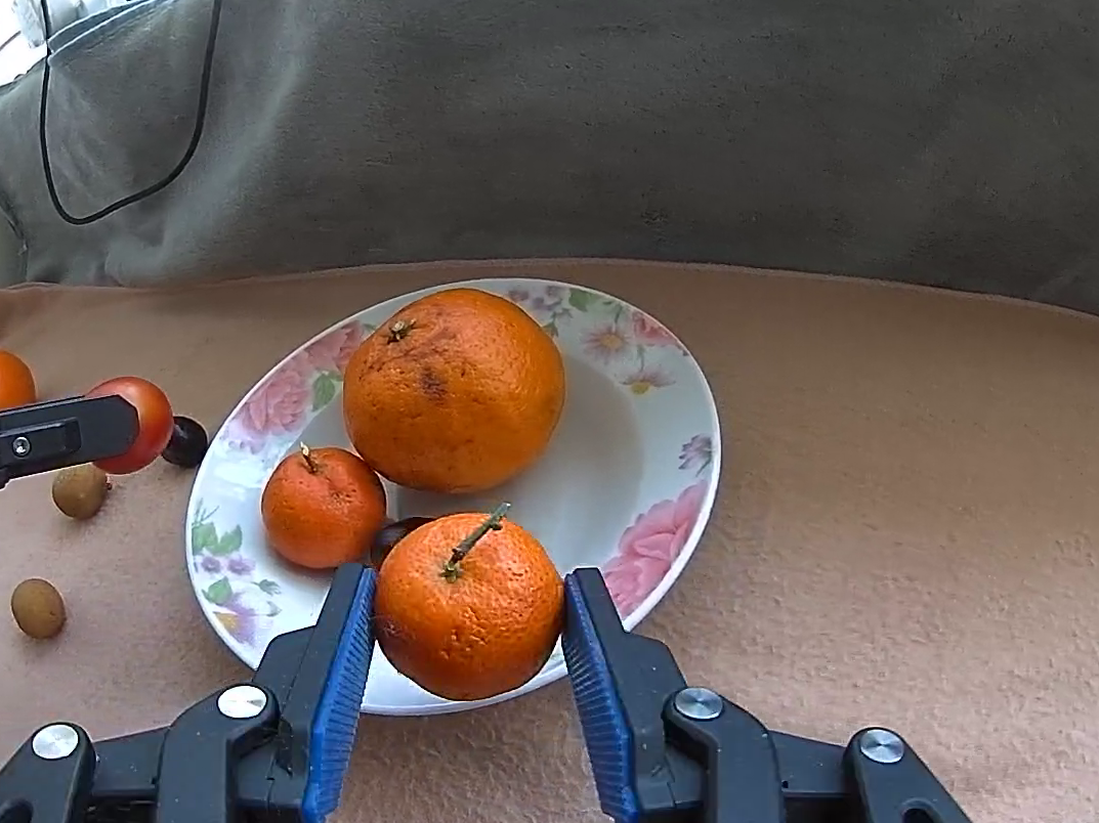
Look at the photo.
The peach cloth seen at <920, 494> is how far from the camera?
[A] 17 centimeters
[B] 9 centimeters
[A]
In this picture, how far from the camera is the smaller mandarin seen at <323, 507>?
[A] 8 centimeters
[B] 19 centimeters
[C] 28 centimeters
[D] 13 centimeters
[B]
I'm about to grab the smaller mandarin seen at <323, 507>. How wide is it?
[A] 3 centimeters
[B] 4 centimeters
[B]
The small stemmed mandarin seen at <469, 604> is how far from the camera?
[A] 11 centimeters
[B] 15 centimeters
[A]
